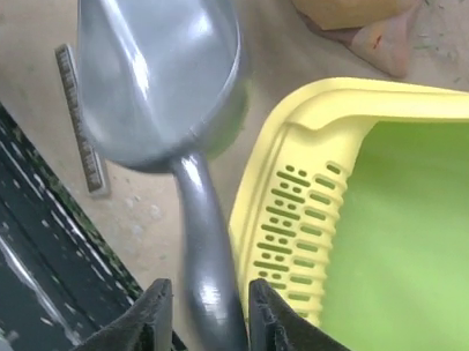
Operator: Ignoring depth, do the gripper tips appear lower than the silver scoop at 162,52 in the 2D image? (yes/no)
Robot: Yes
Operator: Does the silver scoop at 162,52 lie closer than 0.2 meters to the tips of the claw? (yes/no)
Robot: Yes
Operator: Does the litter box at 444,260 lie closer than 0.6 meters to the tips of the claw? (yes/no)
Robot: Yes
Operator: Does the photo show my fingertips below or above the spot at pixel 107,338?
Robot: Above
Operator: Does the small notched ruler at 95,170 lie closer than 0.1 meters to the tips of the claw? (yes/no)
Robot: No
